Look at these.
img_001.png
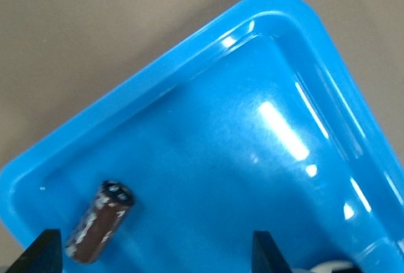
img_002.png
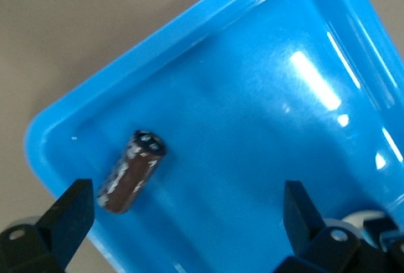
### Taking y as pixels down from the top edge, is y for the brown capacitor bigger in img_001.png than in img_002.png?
Yes.

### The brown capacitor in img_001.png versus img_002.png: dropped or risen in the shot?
Dropped.

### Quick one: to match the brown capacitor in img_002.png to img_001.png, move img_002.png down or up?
Down.

